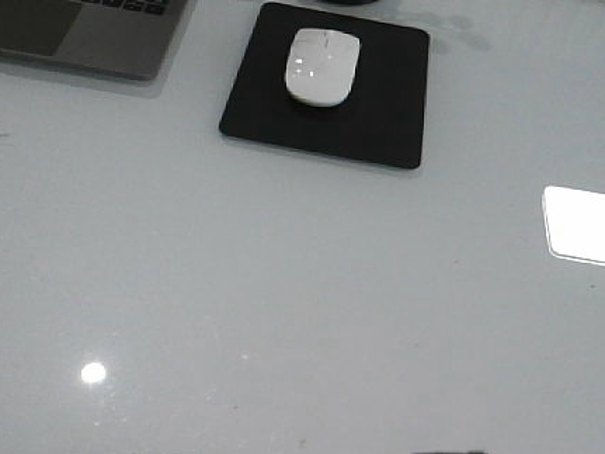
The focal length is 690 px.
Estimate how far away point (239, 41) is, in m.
0.632
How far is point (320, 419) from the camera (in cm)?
40.7
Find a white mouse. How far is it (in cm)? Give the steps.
Position in the image: (324, 66)
Endpoints: (286, 62), (354, 73)
Size in pixels = √((354 − 286)² + (73 − 62)²) = 69 px
Actual size ≈ 5.8 cm
Distance from the camera = focal length × actual size / size in pixels = 690 × 5.8 / 69 = 58.0 cm
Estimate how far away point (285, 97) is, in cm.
58.5
